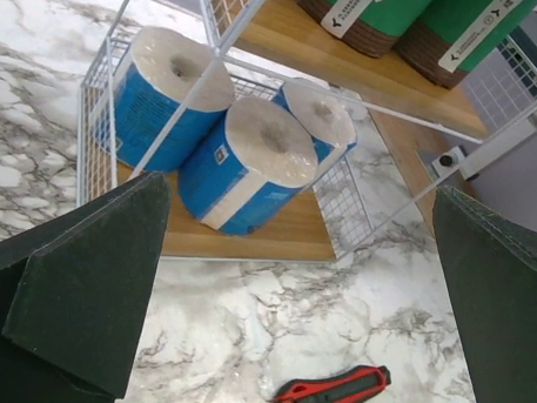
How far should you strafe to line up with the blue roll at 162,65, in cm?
Best guess: 13.4 centimeters left.
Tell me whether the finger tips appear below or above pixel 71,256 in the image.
The finger tips appear above pixel 71,256 in the image.
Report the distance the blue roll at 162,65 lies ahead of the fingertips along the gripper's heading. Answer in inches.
Approximately 9.6 inches.
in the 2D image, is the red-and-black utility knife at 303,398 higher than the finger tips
No.
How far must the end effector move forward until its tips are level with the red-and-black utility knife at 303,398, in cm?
Looks like 0.5 centimeters.
